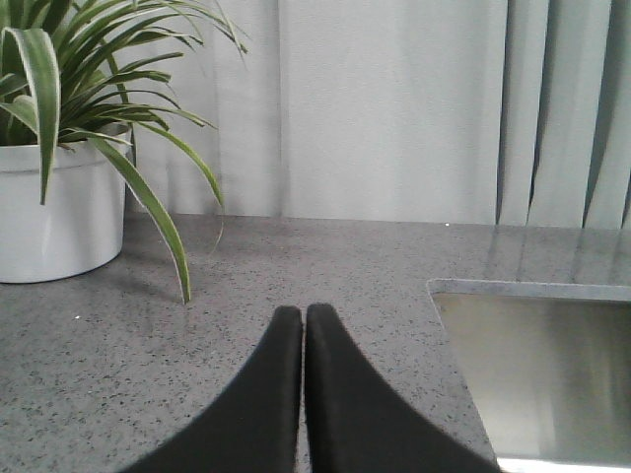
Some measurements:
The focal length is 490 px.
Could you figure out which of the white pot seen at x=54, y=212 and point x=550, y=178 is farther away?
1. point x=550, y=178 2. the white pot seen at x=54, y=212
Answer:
1.
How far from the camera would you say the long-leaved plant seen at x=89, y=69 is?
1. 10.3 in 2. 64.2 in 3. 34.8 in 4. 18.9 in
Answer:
4.
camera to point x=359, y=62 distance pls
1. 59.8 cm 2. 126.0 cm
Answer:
1.
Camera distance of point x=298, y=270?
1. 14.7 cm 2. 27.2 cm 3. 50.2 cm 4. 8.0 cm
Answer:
3.
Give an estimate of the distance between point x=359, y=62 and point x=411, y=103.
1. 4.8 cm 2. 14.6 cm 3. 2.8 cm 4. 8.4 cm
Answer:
4.
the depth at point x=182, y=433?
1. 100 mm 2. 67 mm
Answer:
2.
